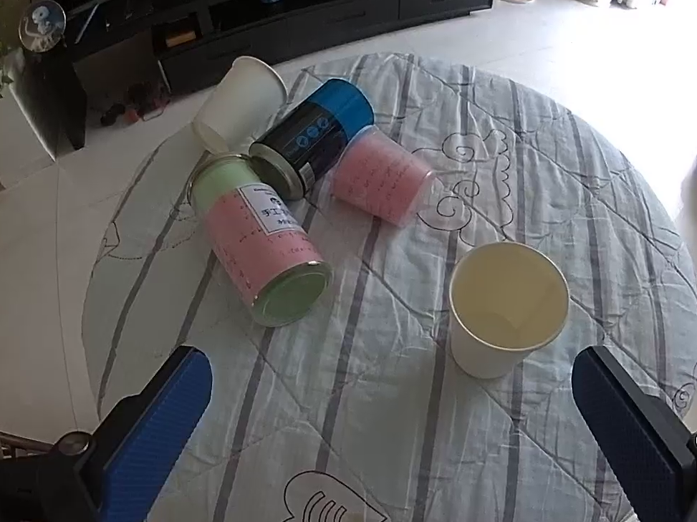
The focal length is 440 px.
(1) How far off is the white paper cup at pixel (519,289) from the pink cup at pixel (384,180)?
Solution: 13.6 cm.
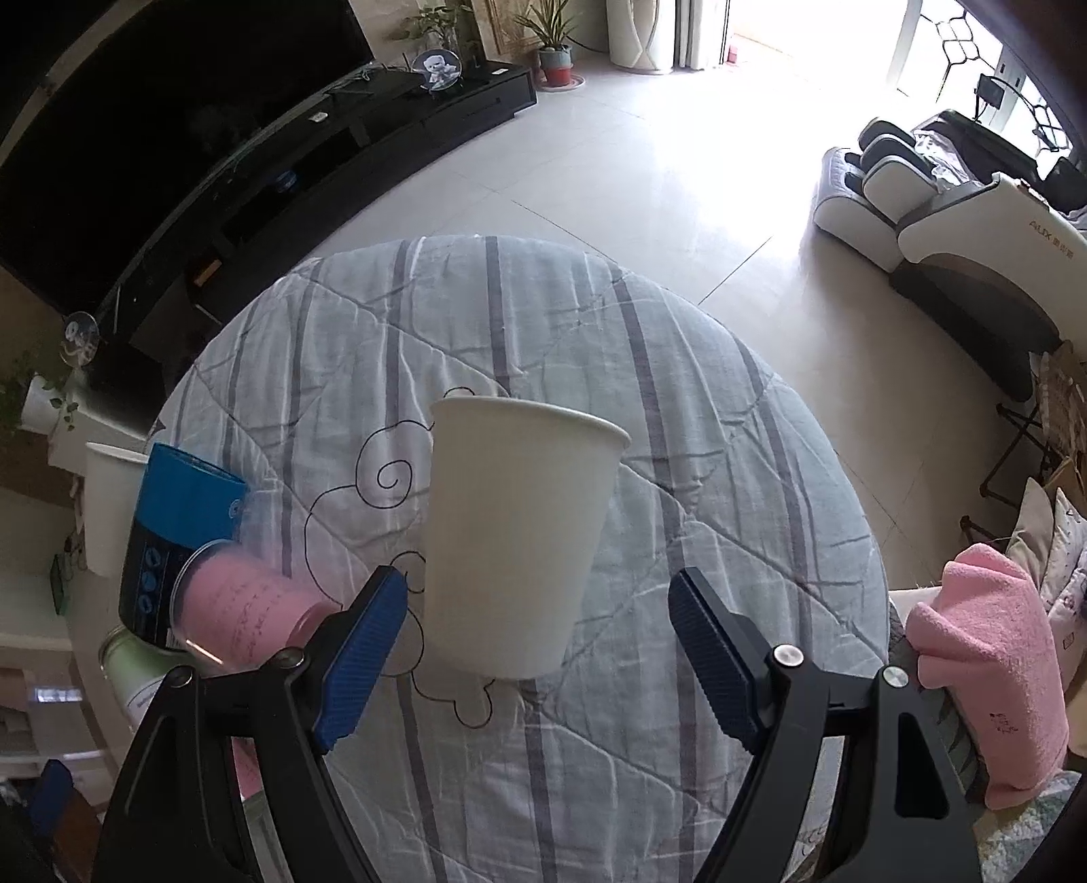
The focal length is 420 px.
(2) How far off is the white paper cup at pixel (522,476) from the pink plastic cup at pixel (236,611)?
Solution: 13.7 cm.
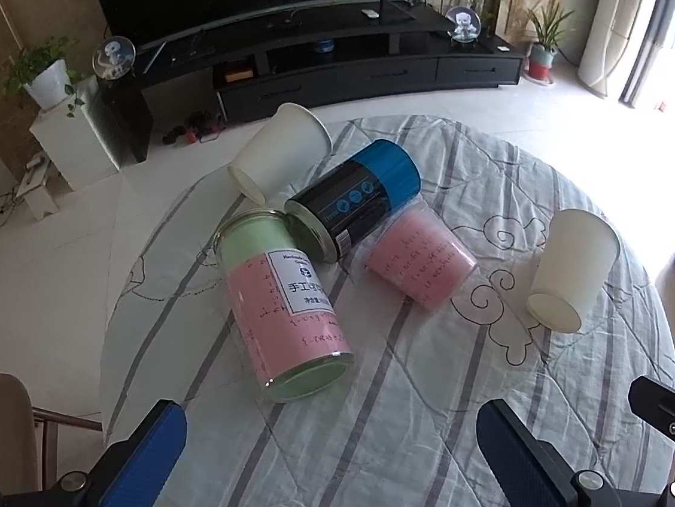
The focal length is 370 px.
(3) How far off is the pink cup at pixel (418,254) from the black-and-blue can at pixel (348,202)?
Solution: 6.8 cm.
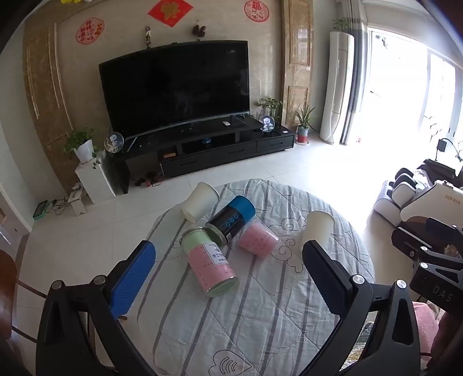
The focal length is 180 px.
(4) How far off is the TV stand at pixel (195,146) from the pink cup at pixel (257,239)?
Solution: 154.3 cm.
